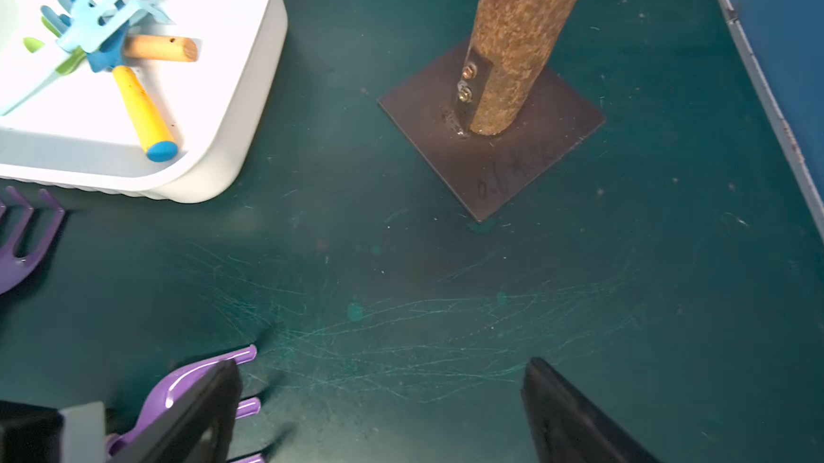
Is the bare wooden handle at x=162, y=48 located at the right of the gripper, in this picture? Write 1 for yes and 0 for no.
Answer:
0
In the direction the gripper is pointing, how far off is the bare wooden handle at x=162, y=48?
Answer:
307 millimetres
Checking alignment with the dark base plate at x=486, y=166: does the arm go left or right?
Answer:
right
In its own camera frame, must the tool tip rise or drop to point straight at the bare wooden handle at x=162, y=48?
Answer:
up
